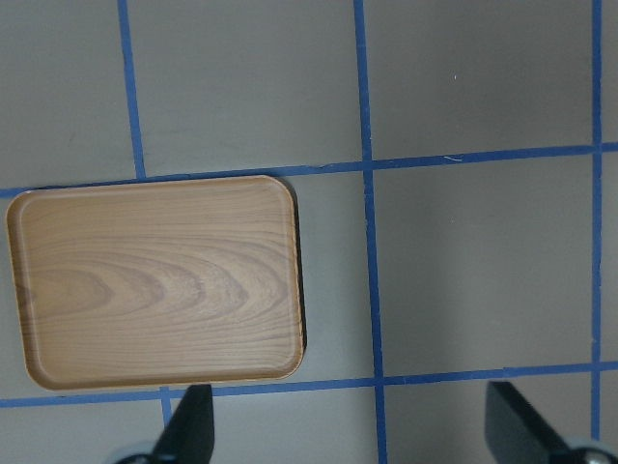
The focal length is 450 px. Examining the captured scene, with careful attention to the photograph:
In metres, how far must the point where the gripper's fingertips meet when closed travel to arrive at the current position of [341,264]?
0.332

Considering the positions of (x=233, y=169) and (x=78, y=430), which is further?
(x=78, y=430)

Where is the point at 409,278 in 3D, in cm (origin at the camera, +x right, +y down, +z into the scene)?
(10.8, 5.0, 49.2)

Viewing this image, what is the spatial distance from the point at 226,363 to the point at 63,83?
13.77 inches

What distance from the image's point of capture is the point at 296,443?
0.515 metres

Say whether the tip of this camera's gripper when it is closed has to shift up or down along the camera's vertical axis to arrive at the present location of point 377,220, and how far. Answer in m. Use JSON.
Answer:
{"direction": "up", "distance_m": 0.071}

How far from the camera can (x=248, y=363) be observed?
0.504 meters

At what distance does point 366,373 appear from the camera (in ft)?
1.656

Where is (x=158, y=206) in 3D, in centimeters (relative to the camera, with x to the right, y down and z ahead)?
(-16.6, -3.0, 48.6)

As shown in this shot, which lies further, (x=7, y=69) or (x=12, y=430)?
(x=12, y=430)

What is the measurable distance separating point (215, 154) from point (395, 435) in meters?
0.375

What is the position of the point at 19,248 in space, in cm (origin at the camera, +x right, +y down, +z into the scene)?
(-32.0, 1.7, 48.9)

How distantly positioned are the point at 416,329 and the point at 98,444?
391 mm

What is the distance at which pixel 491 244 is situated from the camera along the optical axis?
1.597ft

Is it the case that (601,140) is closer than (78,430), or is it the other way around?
(601,140)

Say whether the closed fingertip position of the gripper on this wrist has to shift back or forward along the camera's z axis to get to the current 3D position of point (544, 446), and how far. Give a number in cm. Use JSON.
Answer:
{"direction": "back", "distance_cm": 5.0}

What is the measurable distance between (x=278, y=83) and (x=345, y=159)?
0.106 metres

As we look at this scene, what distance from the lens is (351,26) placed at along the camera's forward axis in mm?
464

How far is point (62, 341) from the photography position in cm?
50.3

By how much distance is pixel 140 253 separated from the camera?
1.612 feet

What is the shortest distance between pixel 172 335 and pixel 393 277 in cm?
25.5

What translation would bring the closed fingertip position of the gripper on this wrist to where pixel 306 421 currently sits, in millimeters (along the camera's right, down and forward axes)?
(-18, 158, 352)

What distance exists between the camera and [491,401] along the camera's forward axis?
0.142m

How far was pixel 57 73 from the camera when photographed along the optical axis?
1.550ft

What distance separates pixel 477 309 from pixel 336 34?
33.2 cm
